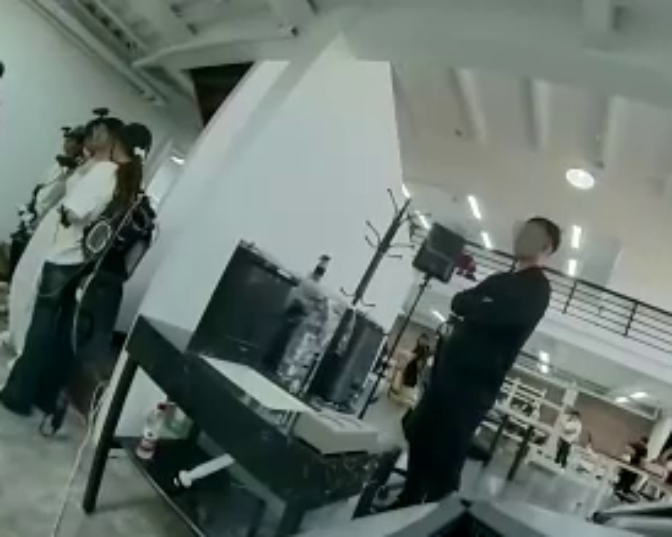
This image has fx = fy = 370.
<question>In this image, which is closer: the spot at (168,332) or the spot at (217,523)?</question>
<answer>the spot at (217,523)</answer>
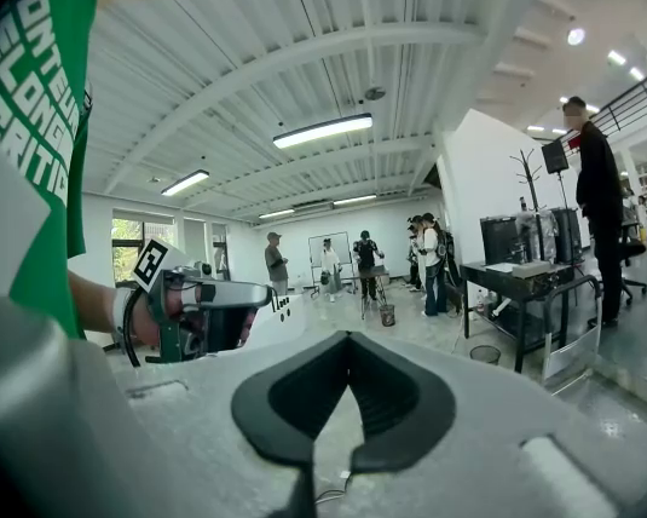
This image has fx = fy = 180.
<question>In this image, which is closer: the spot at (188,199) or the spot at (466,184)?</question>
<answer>the spot at (466,184)</answer>
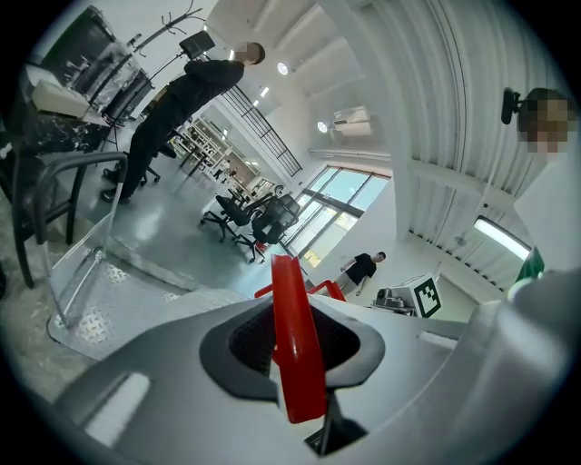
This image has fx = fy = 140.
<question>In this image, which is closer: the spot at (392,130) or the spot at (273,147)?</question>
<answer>the spot at (392,130)</answer>
